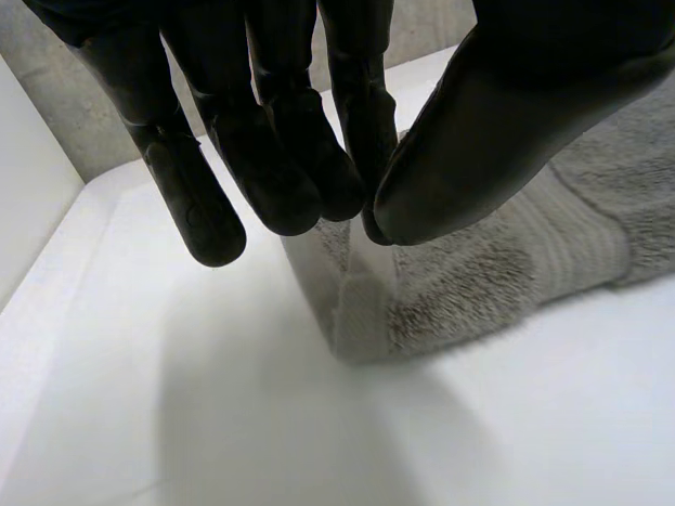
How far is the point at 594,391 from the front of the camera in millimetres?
134

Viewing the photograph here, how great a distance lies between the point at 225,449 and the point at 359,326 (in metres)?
0.069

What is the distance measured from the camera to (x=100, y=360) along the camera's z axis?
22.7cm

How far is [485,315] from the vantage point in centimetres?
16.3

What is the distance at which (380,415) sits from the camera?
151mm

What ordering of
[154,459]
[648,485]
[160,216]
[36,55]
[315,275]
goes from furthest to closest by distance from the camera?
[36,55]
[160,216]
[315,275]
[154,459]
[648,485]

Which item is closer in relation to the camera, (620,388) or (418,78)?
(620,388)

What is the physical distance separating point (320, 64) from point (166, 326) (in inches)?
19.56

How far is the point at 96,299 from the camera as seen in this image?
0.923ft

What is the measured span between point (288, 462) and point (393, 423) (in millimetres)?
39

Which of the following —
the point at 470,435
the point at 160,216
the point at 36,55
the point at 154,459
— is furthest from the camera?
the point at 36,55

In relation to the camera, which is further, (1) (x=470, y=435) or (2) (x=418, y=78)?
(2) (x=418, y=78)

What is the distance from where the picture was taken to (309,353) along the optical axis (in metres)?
0.185

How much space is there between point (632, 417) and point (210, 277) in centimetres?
21.7

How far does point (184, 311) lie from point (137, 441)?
80 mm

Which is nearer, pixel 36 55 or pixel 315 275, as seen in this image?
pixel 315 275

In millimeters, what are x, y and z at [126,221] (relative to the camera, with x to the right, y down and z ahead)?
(-186, -28, 376)

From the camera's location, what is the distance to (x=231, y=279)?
252mm

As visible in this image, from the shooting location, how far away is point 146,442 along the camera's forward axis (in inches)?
6.78

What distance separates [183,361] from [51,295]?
170 millimetres

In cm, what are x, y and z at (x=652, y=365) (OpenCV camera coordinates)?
(10.2, 3.7, 13.5)

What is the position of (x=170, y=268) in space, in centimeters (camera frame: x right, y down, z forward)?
(-11.2, 1.0, 28.5)

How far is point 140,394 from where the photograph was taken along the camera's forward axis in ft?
0.644
